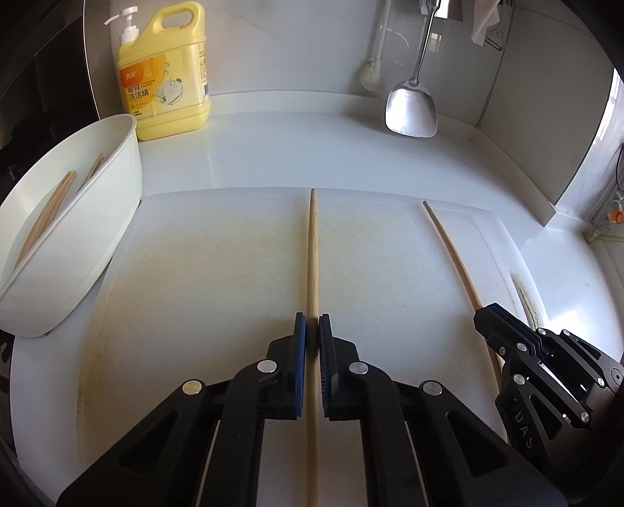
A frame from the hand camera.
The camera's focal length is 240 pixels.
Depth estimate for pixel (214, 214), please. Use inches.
7.0
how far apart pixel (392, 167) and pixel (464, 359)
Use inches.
8.9
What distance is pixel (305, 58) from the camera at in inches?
11.4
